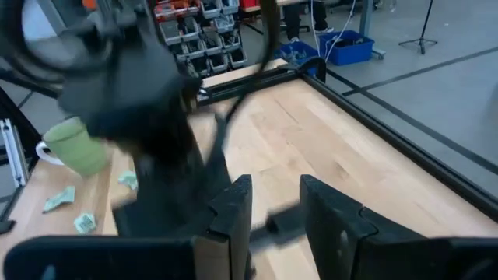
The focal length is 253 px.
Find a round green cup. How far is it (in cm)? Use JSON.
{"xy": [74, 148], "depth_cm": 47.6}
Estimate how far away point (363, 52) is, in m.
2.579
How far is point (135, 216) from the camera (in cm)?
12.5
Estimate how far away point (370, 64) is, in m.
2.575
